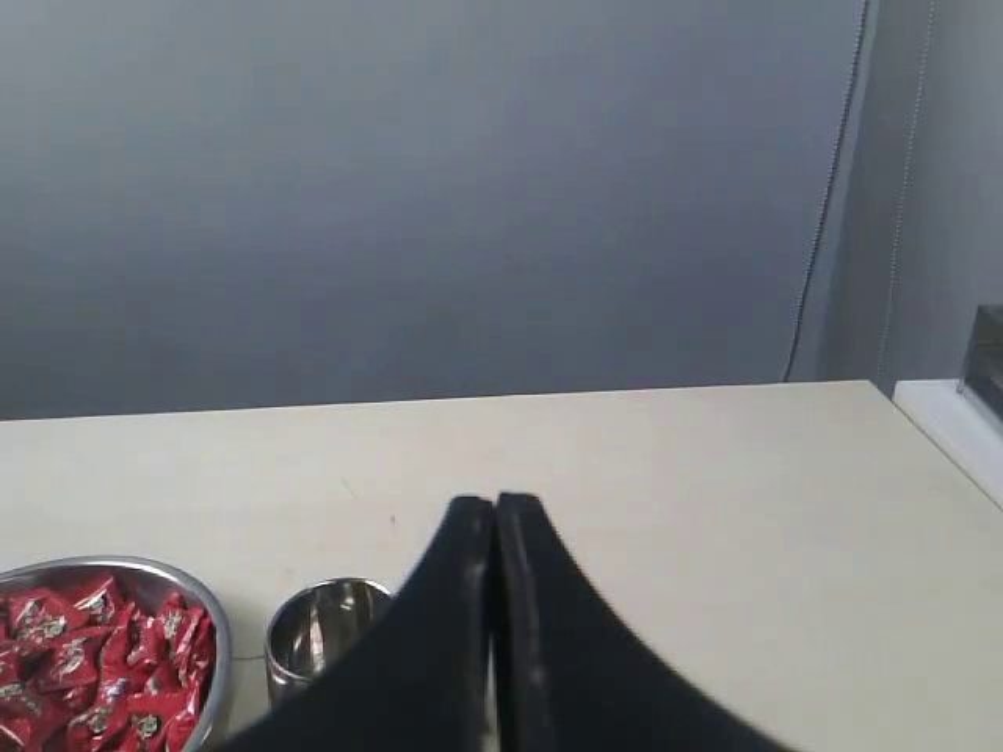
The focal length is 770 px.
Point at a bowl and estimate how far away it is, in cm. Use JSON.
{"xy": [190, 589], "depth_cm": 46.7}
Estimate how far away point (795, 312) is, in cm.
105.3
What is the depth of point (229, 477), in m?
0.640
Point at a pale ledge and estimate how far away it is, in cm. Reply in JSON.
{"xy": [956, 431], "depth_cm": 63.3}
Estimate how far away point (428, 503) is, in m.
0.593
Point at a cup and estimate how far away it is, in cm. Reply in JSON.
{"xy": [317, 632], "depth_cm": 41.2}
